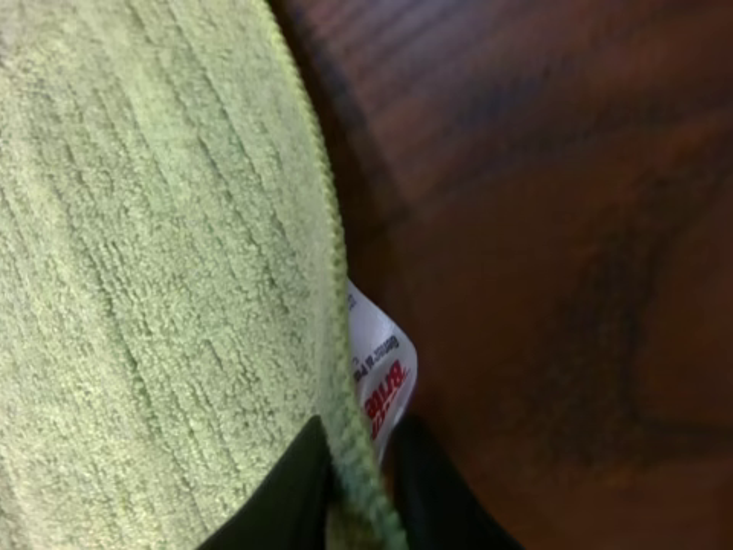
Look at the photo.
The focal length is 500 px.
### Distance from camera to the spot at pixel (3, 492) minus distance to the spot at pixel (350, 54): what is it?
53 mm

### I need to know if the spot at pixel (663, 300) is closer than 100 mm to the camera.
Yep

### Which of the spot at pixel (619, 491) and the spot at pixel (174, 86) is at the greater distance from the camera?
The spot at pixel (174, 86)

### How long would a straight line from the spot at pixel (350, 54) to the spot at pixel (174, 86) be?
42 mm

### Estimate the distance that separates the spot at pixel (147, 465) and the spot at pixel (3, 492).
61 mm

